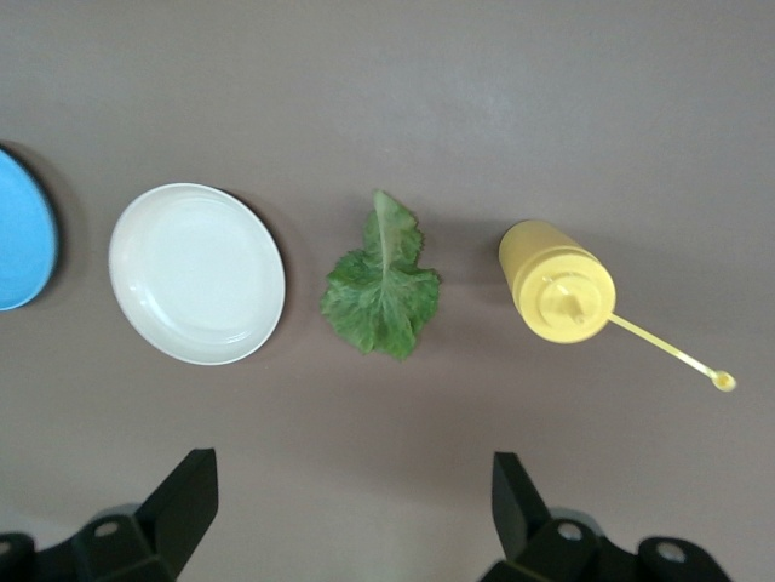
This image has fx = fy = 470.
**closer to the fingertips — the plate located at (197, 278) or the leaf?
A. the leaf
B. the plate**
A

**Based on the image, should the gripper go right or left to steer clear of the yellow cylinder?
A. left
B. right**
A

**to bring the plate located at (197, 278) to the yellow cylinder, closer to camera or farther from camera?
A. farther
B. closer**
B

